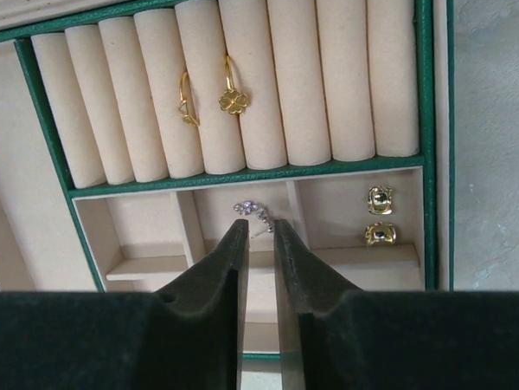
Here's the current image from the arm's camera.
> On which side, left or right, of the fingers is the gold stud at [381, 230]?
Right.
